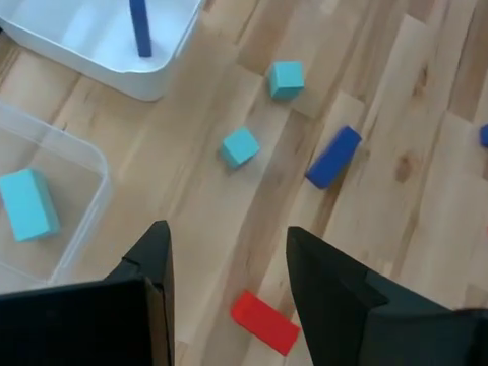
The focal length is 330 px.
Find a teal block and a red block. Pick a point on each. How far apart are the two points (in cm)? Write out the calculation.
Teal block: at (22, 184), depth ≈ 29.5 cm
Red block: at (263, 321), depth ≈ 31.3 cm
Offset across the image ≈ 25.5 cm
Depth offset = 31.3 - 29.5 = 1.8 cm
Straight-line distance = √(offset across the image² + depth offset²) = √(25.5² + 1.8²) = 25.6 cm
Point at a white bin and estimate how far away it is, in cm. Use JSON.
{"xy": [78, 31], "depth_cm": 35.8}
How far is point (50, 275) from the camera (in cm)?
31.7
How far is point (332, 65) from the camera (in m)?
0.40
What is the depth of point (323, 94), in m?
0.39
